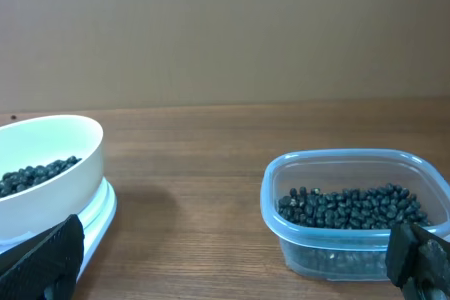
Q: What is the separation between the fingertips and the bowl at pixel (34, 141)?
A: approximately 39.1 centimeters
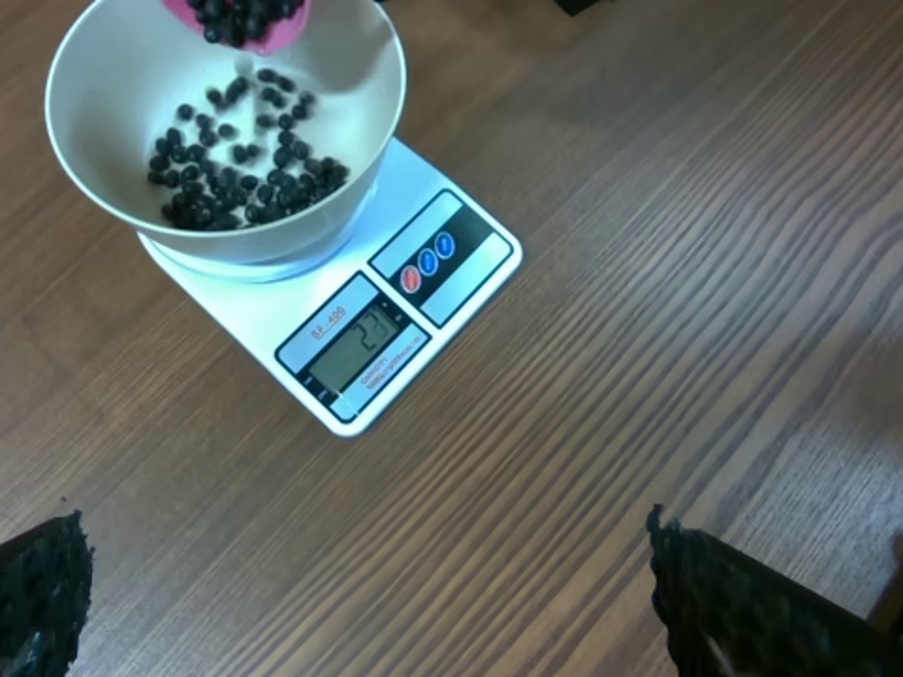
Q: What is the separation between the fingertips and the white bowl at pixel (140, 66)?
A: approximately 31.5 centimeters
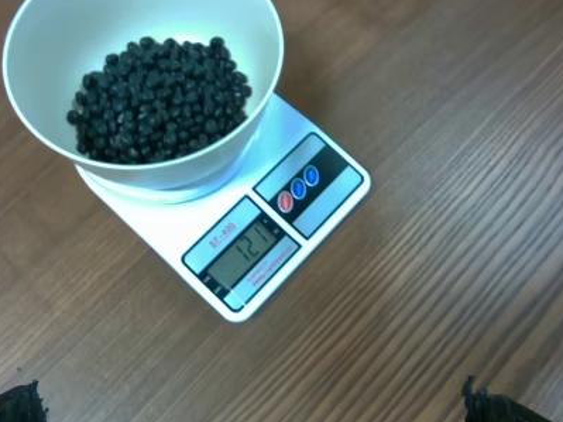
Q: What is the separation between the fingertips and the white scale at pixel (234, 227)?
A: approximately 23.8 centimeters
